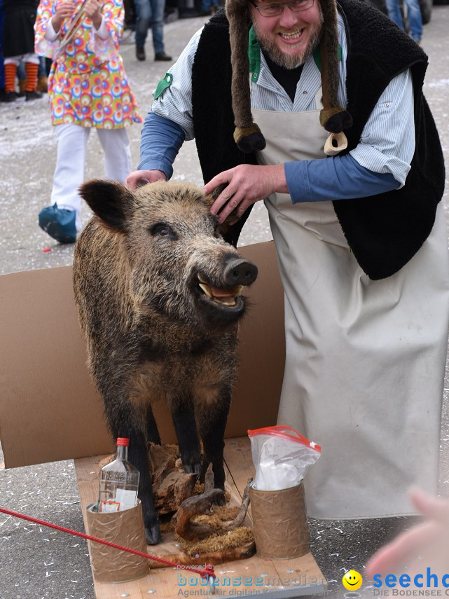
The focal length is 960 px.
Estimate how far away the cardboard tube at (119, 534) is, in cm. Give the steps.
Edges: (95, 502), (95, 581)
Real size ≈ 23.4 cm
Size in pixels = 581 - 502 = 79 px
Distance = focal length · real size / size in pixels = 960 · 23.4 / 79 = 284.4 cm
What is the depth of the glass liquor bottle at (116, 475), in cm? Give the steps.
Edges: (121, 437), (117, 512)
Real size ≈ 23.6 cm
Size in pixels = √((121 - 117)² + (512 - 437)²) = 75 px
Distance = focal length · real size / size in pixels = 960 · 23.6 / 75 = 302.1 cm
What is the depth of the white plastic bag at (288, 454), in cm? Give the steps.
Edges: (251, 453), (320, 453)
Real size ≈ 21.5 cm
Size in pixels = 320 - 251 = 69 px
Distance = focal length · real size / size in pixels = 960 · 21.5 / 69 = 299.1 cm
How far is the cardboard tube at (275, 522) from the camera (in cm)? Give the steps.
Edges: (279, 490), (279, 559)
Real size ≈ 21.1 cm
Size in pixels = 559 - 490 = 69 px
Distance = focal length · real size / size in pixels = 960 · 21.1 / 69 = 293.6 cm
